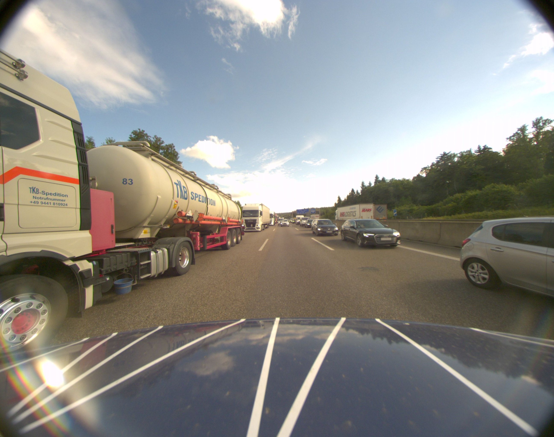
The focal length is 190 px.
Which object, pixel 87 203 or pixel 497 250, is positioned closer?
pixel 87 203

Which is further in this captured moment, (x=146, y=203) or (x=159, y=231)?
(x=159, y=231)

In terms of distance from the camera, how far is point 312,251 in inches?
399

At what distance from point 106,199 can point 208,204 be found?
4039mm

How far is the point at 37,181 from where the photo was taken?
236 centimetres

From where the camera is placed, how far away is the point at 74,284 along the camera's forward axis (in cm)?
271

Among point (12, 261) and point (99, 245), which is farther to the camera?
point (99, 245)

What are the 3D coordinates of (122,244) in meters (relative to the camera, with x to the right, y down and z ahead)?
(-3.80, 0.58, 4.74)

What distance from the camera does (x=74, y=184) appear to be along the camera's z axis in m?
2.76

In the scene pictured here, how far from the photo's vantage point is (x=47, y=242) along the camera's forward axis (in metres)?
2.45

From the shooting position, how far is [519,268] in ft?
10.6

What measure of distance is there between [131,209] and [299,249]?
783 centimetres

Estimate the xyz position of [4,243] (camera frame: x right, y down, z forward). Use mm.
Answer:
(-2907, 241, 2067)

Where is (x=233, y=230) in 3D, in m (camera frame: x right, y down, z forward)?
(-2.88, 0.63, 12.71)

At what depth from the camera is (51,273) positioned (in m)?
2.44

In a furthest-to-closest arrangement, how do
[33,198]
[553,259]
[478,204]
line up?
[478,204] > [553,259] > [33,198]

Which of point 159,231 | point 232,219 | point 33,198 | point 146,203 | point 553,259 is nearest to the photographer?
point 33,198

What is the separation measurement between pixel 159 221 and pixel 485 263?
747 centimetres

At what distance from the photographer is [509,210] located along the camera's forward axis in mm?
26480

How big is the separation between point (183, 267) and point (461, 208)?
5615cm

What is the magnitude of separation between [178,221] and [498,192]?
48790mm

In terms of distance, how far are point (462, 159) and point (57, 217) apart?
107369mm

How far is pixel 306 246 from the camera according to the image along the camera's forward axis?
1184 cm
